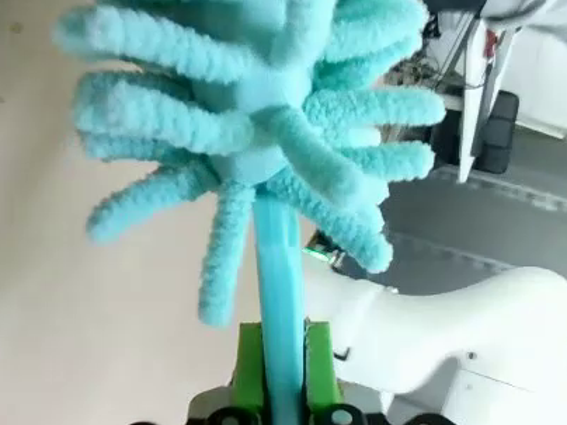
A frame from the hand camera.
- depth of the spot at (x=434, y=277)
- It's roughly 294.2 centimeters from the lens.
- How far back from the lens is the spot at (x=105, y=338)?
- I'd say 24.3 centimeters.
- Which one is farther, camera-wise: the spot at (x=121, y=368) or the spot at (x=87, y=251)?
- Looks like the spot at (x=121, y=368).
